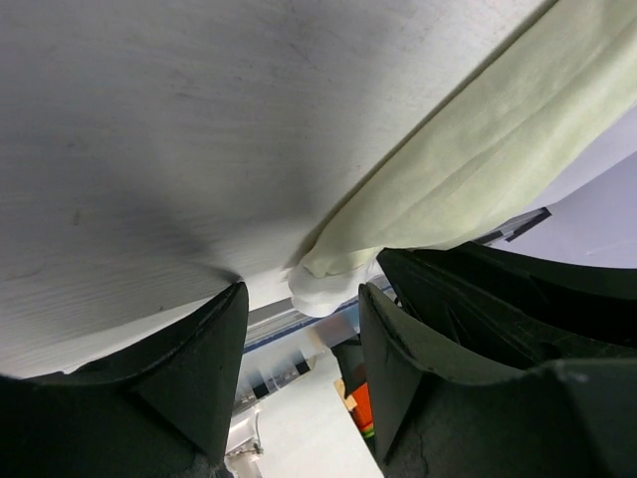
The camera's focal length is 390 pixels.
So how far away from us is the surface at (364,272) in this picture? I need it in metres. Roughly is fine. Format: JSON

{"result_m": 0.17}

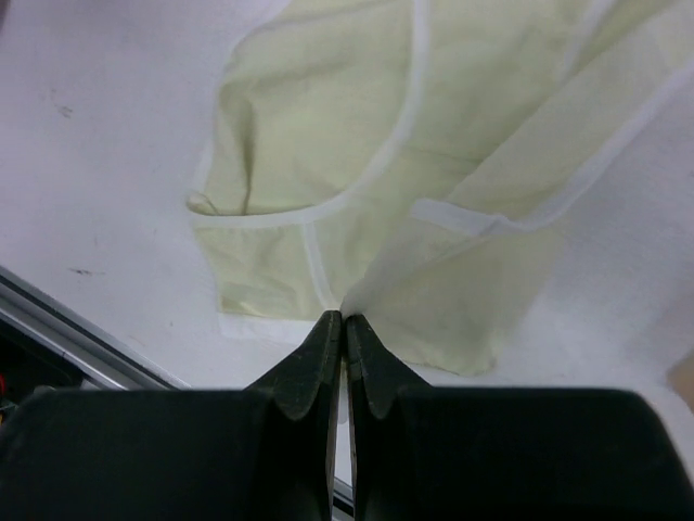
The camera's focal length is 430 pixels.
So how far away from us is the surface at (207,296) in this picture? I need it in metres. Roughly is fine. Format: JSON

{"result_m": 0.27}

